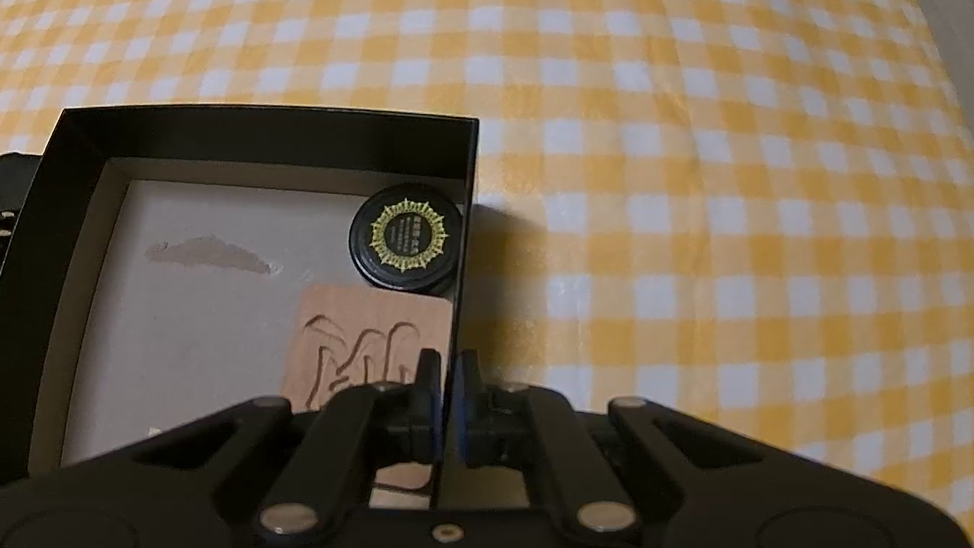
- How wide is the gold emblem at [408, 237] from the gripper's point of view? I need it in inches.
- about 1.2 inches
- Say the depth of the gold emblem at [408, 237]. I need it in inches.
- about 8.9 inches
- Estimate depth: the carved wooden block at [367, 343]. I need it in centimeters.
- about 21.0 centimeters
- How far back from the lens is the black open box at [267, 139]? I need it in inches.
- about 8.7 inches
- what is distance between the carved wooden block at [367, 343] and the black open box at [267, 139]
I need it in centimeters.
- about 9.6 centimeters
